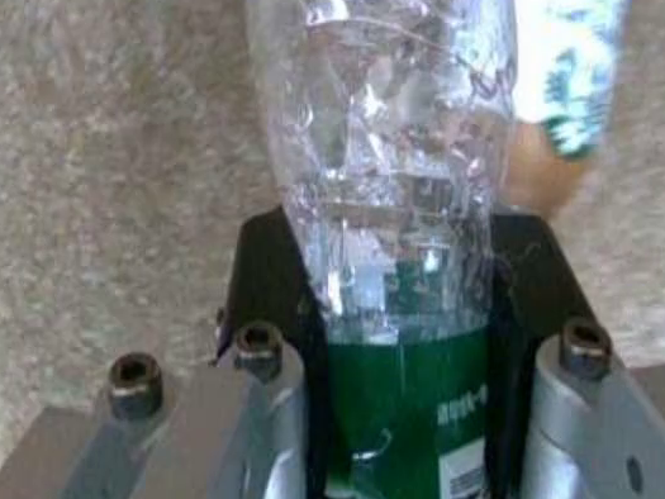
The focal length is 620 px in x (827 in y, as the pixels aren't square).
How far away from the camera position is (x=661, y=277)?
242 mm

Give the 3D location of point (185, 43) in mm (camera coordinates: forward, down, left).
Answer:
(207, -52, 50)

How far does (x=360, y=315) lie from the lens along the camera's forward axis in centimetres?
10.2

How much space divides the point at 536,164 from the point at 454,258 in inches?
3.36

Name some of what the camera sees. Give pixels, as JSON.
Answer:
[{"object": "clear plastic bottle", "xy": [384, 103]}]

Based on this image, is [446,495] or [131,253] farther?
[131,253]

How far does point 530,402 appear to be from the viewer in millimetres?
98

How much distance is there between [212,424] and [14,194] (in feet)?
0.51

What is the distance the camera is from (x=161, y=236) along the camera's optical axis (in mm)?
208

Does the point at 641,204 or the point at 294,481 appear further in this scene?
the point at 641,204

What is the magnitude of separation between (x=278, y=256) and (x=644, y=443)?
2.40 inches

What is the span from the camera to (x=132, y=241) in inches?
8.14

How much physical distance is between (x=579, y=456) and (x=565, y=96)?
0.11 m

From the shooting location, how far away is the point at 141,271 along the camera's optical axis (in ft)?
0.68

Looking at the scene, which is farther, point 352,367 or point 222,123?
point 222,123

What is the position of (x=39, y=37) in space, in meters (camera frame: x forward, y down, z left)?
(0.199, -0.052, 0.096)

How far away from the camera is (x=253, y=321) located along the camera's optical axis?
0.10 m

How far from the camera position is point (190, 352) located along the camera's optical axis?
0.21 m
